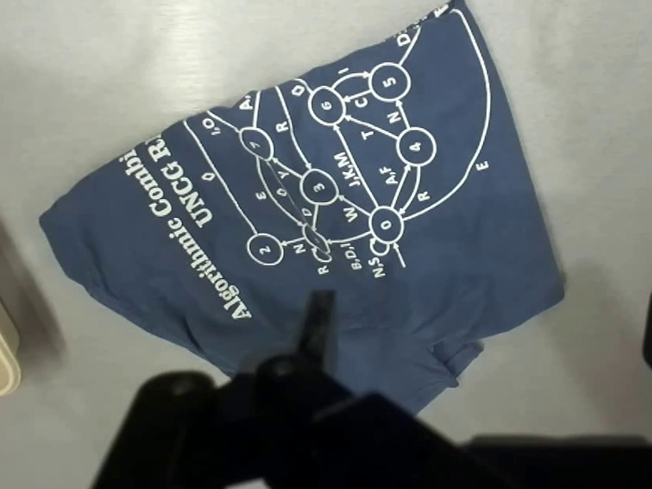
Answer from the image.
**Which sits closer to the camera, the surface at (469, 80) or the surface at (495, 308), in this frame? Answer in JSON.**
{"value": "surface at (469, 80)"}

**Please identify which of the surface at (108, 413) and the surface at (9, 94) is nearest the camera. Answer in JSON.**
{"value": "surface at (9, 94)"}

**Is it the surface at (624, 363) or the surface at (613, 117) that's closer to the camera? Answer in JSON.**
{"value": "surface at (613, 117)"}

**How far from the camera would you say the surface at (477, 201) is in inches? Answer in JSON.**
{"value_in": 15.9}

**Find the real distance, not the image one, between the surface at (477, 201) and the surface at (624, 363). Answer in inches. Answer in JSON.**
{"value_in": 7.9}

